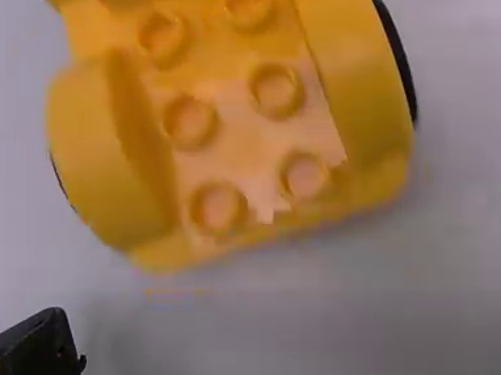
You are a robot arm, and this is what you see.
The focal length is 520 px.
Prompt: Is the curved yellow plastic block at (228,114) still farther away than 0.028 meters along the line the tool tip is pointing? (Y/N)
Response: N

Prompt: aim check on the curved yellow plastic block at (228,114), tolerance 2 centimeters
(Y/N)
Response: N

